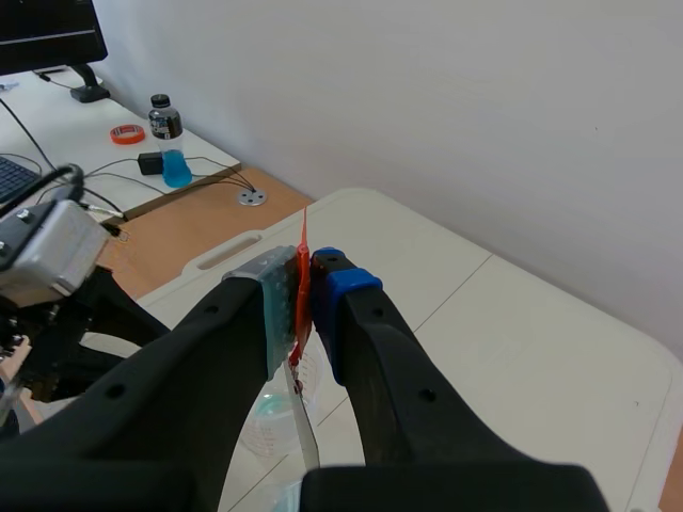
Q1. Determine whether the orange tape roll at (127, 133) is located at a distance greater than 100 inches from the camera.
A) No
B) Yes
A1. A)

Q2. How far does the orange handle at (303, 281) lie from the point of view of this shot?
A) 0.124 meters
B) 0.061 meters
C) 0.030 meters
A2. A)

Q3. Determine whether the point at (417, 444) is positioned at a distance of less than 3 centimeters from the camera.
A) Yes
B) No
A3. B)

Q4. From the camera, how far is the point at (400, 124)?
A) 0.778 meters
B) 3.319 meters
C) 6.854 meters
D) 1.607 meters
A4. A)

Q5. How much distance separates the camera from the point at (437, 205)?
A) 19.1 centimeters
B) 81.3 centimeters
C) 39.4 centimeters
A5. B)

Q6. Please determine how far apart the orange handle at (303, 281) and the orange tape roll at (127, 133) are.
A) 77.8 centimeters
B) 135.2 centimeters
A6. B)

